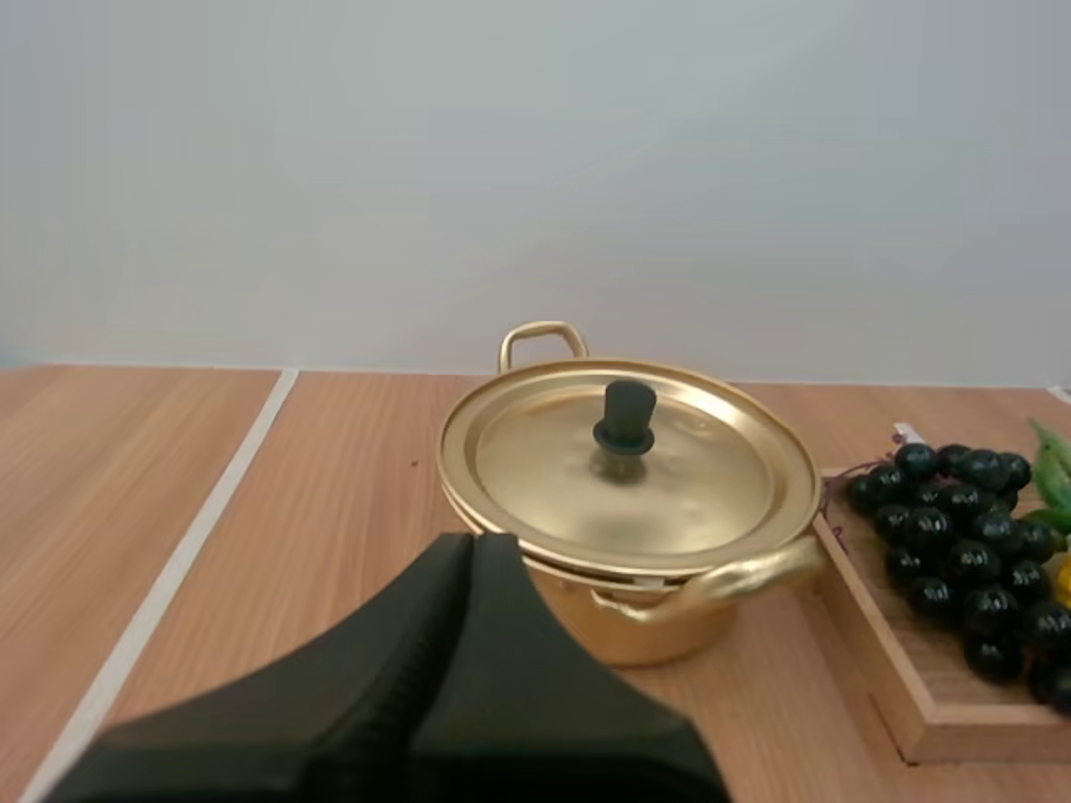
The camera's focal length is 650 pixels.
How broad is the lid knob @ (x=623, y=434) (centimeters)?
roughly 2.1 centimeters

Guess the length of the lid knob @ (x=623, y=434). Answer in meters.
That's around 0.035 meters.

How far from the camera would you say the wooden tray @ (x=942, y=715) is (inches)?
Looks like 9.7 inches.

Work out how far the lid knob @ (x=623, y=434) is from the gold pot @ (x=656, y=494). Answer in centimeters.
Roughly 3.1 centimeters.

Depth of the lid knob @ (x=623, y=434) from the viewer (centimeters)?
It's about 29.8 centimeters away.

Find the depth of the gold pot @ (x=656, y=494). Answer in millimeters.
Looks like 290 millimeters.

